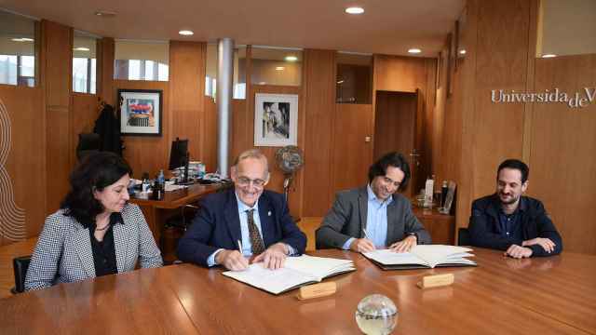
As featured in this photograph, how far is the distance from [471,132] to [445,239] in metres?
1.17

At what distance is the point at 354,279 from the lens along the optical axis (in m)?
2.19

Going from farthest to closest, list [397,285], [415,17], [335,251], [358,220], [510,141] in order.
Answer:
[415,17], [510,141], [358,220], [335,251], [397,285]

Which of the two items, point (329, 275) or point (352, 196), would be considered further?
point (352, 196)

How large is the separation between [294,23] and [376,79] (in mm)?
2619

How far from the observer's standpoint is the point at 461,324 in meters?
1.71

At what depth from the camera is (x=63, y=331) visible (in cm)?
155

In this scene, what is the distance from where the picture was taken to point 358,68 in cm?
920

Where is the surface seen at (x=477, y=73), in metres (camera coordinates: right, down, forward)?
(1.83, -0.95, 5.18)

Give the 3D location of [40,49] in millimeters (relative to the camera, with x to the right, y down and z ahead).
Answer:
(-3530, -1615, 6961)

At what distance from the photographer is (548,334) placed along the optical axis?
165cm

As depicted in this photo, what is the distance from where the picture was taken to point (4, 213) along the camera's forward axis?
21.1ft

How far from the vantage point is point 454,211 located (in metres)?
5.48

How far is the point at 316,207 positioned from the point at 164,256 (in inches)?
169

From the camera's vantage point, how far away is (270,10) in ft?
20.3

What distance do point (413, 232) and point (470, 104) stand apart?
2489 millimetres

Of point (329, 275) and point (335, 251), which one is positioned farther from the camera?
point (335, 251)

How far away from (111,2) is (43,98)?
189 centimetres

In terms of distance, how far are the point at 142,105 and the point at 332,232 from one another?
6346 millimetres

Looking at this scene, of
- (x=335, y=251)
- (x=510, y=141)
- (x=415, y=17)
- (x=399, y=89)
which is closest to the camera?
(x=335, y=251)

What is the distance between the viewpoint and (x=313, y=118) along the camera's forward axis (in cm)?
898

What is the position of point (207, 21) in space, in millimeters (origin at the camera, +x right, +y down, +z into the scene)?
(-1248, -2004, 6980)

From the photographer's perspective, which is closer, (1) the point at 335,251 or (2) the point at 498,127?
(1) the point at 335,251
